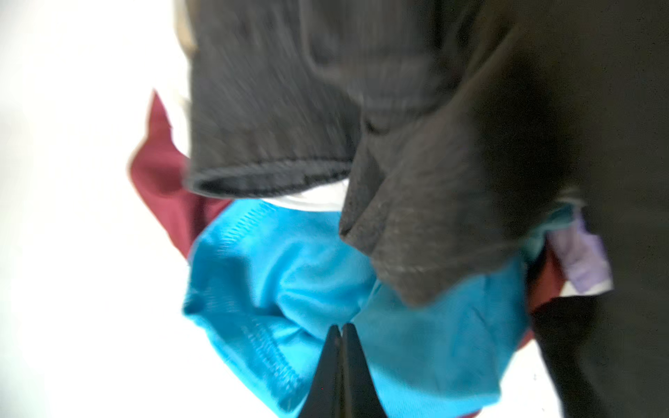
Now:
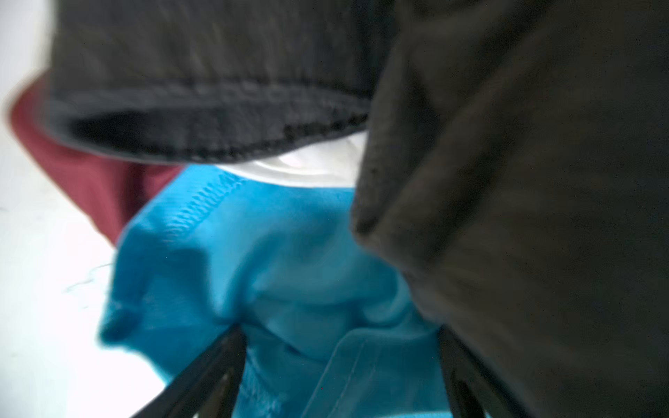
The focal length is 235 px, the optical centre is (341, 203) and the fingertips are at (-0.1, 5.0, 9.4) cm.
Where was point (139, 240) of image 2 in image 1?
[204, 249]
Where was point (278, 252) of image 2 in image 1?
[299, 256]
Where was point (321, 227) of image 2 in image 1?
[328, 238]
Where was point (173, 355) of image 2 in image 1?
[223, 331]
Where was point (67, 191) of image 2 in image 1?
[158, 216]
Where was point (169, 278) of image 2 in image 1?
[221, 278]
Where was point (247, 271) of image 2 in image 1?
[276, 270]
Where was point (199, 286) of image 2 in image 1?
[241, 284]
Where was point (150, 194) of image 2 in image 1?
[210, 217]
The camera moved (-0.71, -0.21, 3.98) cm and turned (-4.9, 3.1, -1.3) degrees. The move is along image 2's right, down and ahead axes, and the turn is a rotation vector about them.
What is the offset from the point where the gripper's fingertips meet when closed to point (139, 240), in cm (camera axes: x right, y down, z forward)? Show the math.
In image 1: (204, 249)
Lens distortion: small
Without the rotation = (204, 249) rotated by (4.9, -3.1, 1.3) degrees = (187, 226)
Disparity in x = 187 - 139 = 48 px
Pixels from centre = 187 - 341 = -154 px
Depth = (focal length * move right - pixels from centre * move ahead) / disparity = (235 * (-0.71) - (-154) * 3.98) / 48 = (-166.85 - (-612.92)) / 48 = 446.07 / 48 = 9.3 cm
Right of the camera = (x - centre x) * depth / focal length = (139 - 341) * 9.3 / 235 = -8.0 cm
Down from the camera = (y - centre y) * depth / focal length = (240 - 203) * 9.3 / 235 = 1.5 cm
Offset = (right, down, depth) - fingertips = (-8.0, 1.5, 9.3) - (-0.1, 5.0, 9.4) = (-7.9, -3.5, -0.1) cm
Is that point where the fingertips would close? no
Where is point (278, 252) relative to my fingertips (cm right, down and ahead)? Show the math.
In image 1: (299, 256)
Lens distortion: small, but non-square pixels can throw off triangulation
Estimated depth ~ 8.4 cm
Right of the camera = (x - centre x) * depth / focal length = (278 - 341) * 8.4 / 235 = -2.3 cm
Down from the camera = (y - centre y) * depth / focal length = (252 - 203) * 8.4 / 235 = 1.8 cm
Offset = (right, down, depth) - fingertips = (-2.3, 1.8, 8.4) - (-0.1, 5.0, 9.4) = (-2.2, -3.2, -1.0) cm
Is that point where the fingertips would close? no
